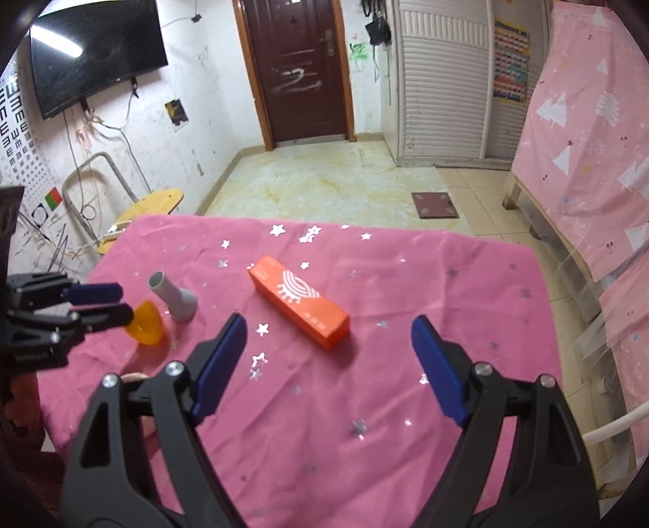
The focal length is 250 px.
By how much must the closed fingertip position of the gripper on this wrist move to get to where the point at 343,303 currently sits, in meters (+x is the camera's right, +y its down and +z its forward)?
(0.010, 0.000, 0.066)

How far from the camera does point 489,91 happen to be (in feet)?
4.137

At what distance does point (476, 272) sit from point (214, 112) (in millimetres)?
2356

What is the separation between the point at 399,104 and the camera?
1467 millimetres

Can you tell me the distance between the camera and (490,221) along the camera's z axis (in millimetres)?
1310

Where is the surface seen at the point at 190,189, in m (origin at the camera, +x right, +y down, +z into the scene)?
(-0.984, -0.478, 1.536)

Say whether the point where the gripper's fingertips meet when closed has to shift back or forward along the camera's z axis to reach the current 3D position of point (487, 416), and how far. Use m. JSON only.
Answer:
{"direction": "back", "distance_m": 0.079}

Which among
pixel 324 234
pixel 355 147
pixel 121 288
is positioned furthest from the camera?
pixel 355 147

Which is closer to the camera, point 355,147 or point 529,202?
point 529,202

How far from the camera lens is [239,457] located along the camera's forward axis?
11.7cm

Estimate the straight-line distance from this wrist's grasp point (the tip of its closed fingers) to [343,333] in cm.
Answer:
4.5

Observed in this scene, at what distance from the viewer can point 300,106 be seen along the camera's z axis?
6.818 feet

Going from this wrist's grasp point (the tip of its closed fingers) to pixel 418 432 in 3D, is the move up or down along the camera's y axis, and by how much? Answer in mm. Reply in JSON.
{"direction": "down", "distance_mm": 74}

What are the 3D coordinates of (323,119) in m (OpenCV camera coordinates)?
(-0.053, -1.329, 2.169)

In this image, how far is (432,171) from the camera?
1.746 metres

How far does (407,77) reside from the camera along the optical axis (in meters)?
1.311

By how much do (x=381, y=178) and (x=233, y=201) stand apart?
1.127 metres

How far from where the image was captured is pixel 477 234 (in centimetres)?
125.2

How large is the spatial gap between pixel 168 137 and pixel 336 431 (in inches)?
69.21

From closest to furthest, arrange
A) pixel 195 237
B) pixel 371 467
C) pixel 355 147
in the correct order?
1. pixel 371 467
2. pixel 195 237
3. pixel 355 147

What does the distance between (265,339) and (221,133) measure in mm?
2330

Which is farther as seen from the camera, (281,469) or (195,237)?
(195,237)

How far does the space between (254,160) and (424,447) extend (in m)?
2.525

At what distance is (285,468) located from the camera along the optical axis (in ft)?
0.370

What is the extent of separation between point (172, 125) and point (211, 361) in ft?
5.891

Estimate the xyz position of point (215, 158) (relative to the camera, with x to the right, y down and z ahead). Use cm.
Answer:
(-97.9, -84.1, 187.7)
